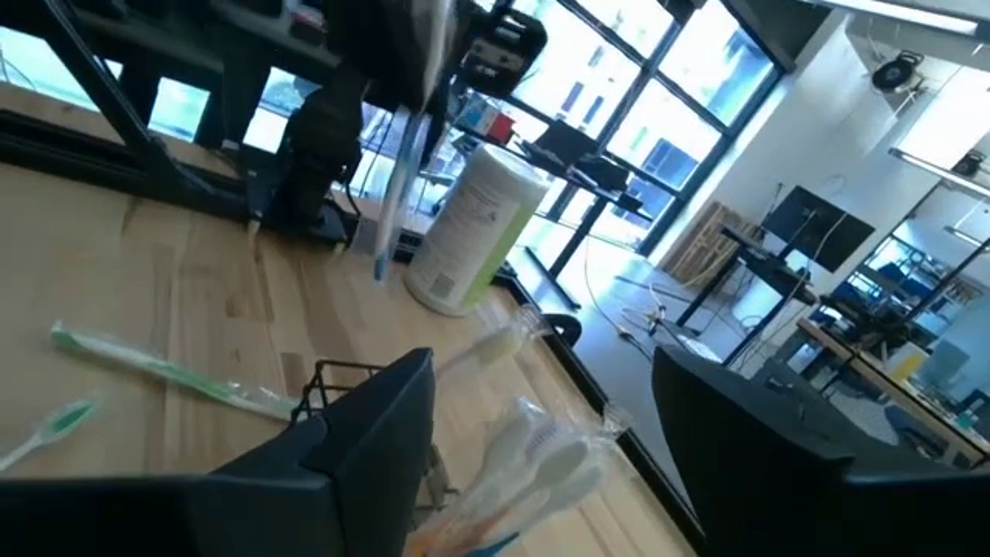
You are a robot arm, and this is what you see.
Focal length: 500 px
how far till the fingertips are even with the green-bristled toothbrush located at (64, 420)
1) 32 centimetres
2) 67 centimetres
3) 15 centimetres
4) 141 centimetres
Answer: 3)
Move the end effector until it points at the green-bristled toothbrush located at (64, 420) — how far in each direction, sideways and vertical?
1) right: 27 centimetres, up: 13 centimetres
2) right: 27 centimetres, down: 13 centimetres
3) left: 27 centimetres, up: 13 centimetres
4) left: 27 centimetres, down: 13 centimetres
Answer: 4)
